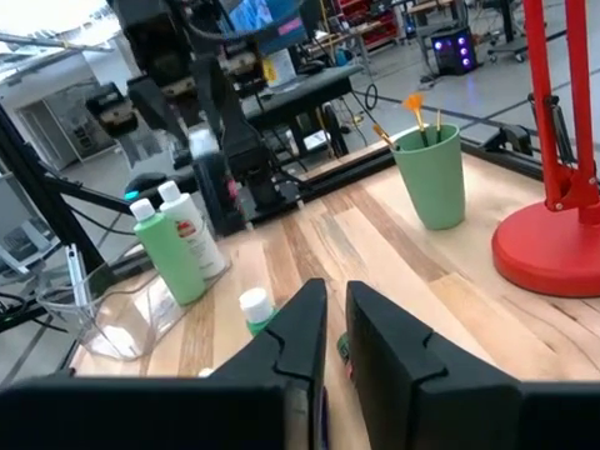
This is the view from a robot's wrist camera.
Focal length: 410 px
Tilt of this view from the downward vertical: 65 deg
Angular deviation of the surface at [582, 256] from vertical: 86 deg
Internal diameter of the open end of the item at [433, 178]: 7cm
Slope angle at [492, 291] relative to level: 0 deg
